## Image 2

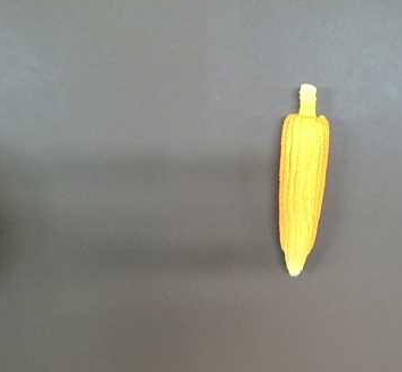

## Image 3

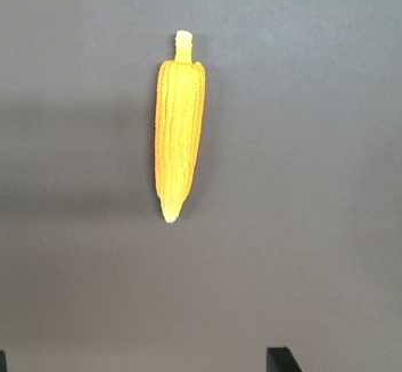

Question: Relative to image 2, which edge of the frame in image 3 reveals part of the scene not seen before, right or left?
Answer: right

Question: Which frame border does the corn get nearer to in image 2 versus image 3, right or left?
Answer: right

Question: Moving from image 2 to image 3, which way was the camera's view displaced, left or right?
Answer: right

